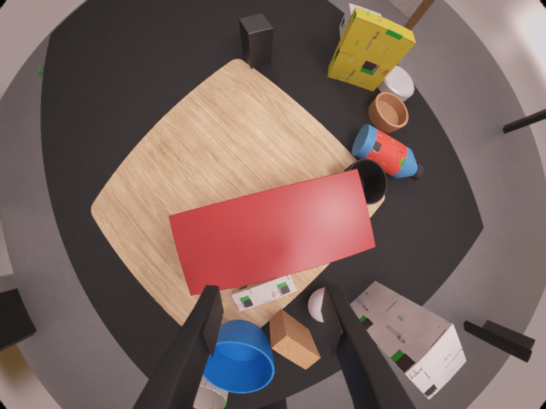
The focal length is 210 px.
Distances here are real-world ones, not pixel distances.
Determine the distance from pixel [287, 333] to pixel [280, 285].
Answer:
Around 7.5 cm
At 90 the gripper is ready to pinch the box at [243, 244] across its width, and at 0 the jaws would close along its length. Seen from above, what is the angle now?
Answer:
Around 14 deg
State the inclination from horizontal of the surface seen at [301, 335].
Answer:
Around 90 deg
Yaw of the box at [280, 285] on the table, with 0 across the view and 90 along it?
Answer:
Around 22 deg
